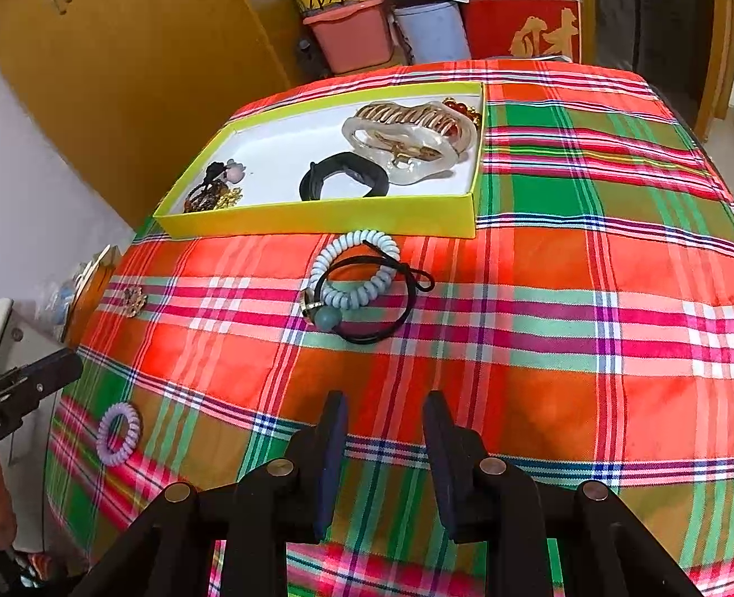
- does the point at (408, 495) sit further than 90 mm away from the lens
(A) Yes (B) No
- (A)
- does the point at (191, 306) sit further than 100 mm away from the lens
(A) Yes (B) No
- (A)
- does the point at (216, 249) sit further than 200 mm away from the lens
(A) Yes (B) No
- (A)
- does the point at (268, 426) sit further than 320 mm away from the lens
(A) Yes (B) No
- (B)
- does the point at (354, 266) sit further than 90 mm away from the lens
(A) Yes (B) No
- (A)
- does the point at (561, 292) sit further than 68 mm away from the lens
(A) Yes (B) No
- (A)
